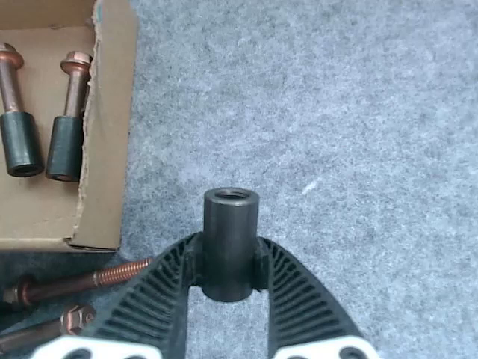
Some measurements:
I'm curious how wide the black sleeve at column 230, row 238 is. In centimetres, please. Digits only.
1.8
Estimate the distance between the camera and the loose bolts at column 82, row 283. In centimetres, please. Digits only.
17.5
I'm curious how long the black sleeve at column 230, row 238 is. In centimetres, please. Digits only.
3.8
